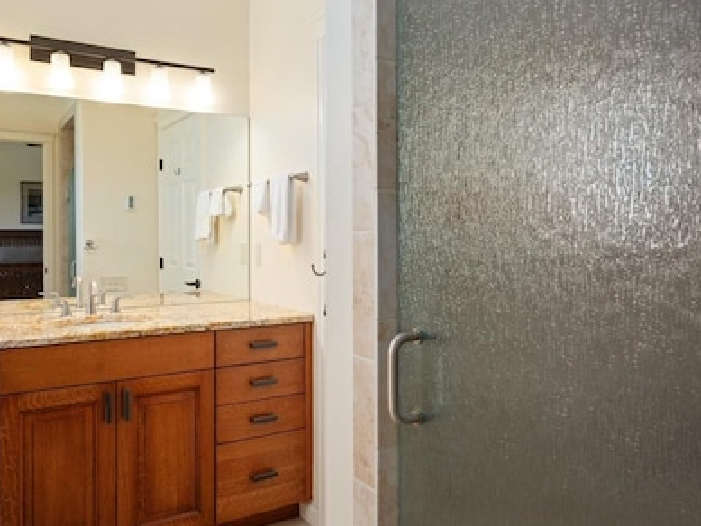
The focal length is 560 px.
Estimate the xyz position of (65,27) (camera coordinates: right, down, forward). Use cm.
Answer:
(-132, -109, 249)

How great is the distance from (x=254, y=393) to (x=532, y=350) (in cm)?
173

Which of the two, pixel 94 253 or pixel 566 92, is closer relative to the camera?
pixel 566 92

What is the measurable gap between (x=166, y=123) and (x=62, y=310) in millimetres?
1074

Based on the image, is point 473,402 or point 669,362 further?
point 473,402

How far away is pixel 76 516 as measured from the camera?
1.93 metres

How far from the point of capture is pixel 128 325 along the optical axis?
215 cm

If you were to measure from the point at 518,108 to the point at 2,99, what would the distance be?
2.44 m

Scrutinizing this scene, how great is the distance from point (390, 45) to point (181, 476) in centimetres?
182

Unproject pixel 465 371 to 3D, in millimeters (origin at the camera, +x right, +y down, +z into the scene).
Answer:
(180, 174, 926)

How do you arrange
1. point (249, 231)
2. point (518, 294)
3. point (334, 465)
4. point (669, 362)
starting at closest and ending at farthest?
point (669, 362) < point (518, 294) < point (334, 465) < point (249, 231)

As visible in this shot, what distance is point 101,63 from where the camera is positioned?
259 centimetres

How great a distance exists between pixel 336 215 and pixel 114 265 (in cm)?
193

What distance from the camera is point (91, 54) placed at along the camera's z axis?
8.37 feet

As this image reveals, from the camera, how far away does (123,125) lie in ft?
8.89

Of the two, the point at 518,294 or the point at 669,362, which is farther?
the point at 518,294

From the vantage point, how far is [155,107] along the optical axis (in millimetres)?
2769

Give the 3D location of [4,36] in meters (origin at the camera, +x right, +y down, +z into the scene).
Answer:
(-1.53, -1.00, 2.35)

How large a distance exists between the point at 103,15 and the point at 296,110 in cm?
104

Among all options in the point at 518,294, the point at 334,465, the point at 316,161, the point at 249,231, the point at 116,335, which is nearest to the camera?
the point at 518,294

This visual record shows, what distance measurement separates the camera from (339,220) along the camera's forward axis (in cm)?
116

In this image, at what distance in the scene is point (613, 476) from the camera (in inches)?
28.3

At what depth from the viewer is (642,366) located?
0.69 m
